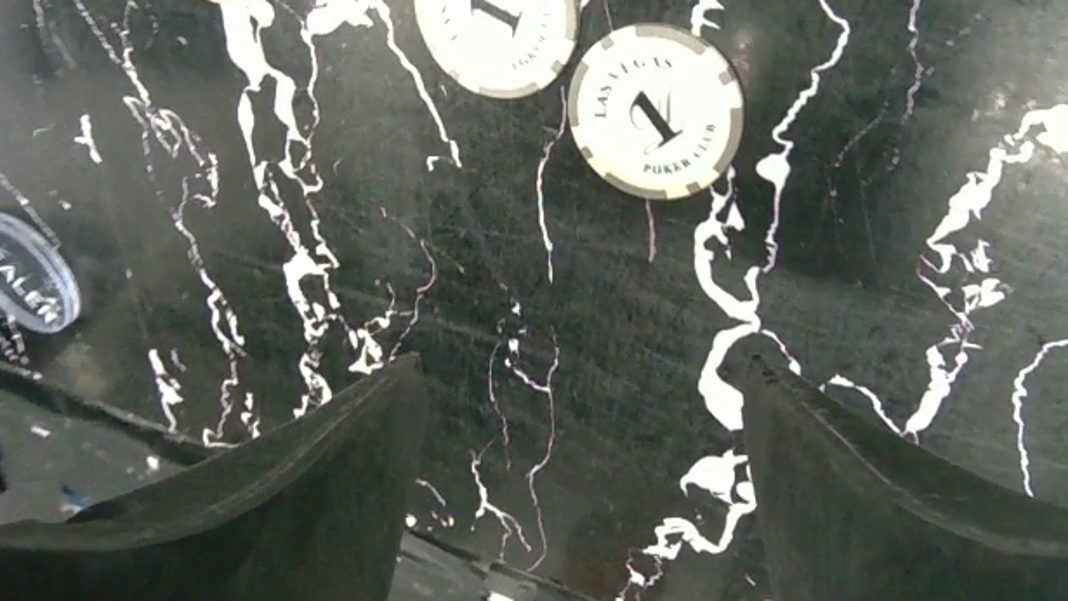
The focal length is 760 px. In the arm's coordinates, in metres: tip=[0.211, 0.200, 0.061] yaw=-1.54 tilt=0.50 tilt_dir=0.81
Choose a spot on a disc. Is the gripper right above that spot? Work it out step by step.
Disc: pixel (657, 92)
Going straight down, the gripper lands at: (651, 259)
Gap right in the picture ≈ 0.001 m
Gap up in the picture ≈ 0.043 m
Picture right, in the arm's axes = (cos(yaw), sin(yaw)) = (cos(-1.54), sin(-1.54)) = (0.031, -1.000)
Picture up, in the arm's axes = (-sin(yaw), cos(yaw)) = (1.000, 0.031)
Move = gap right * picture right + gap up * picture up = 0.001 * (0.031, -1.000) + 0.043 * (1.000, 0.031) = (0.043, 0.000) m
New position = tip + move = (0.211, 0.200) + (0.043, 0.000) = (0.254, 0.200) m
Distance to move = sqrt(0.043^2 + 0.000^2) = 0.043 m
Lined up (within 0.02 m)? 0.043 >= 0.02, so no
